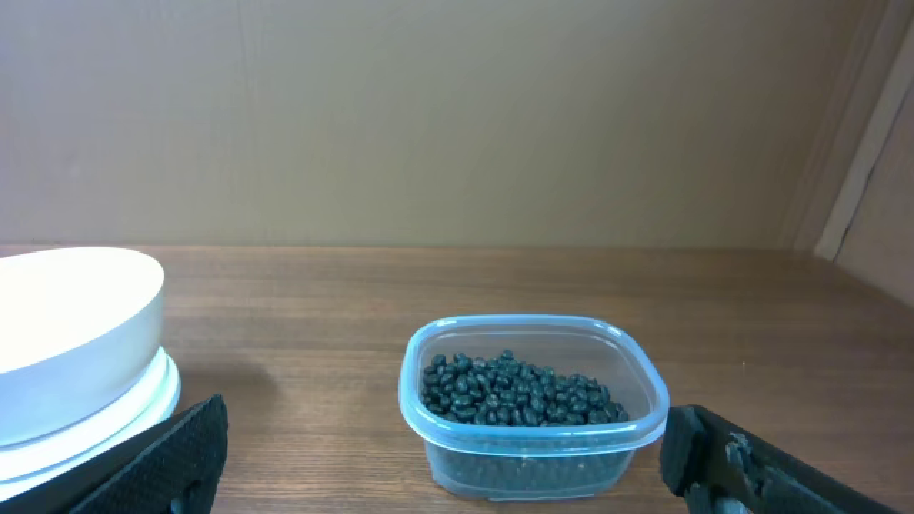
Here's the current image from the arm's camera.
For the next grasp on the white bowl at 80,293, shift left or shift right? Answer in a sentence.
Relative to my fingers, the white bowl at 80,293 is on my left.

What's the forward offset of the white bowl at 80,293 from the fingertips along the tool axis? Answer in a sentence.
The remaining forward travel before the fingers are even with the white bowl at 80,293 is 244mm.

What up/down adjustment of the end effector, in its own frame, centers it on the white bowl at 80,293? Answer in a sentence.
In the gripper frame, the vertical correction needed to align with the white bowl at 80,293 is 106mm down.

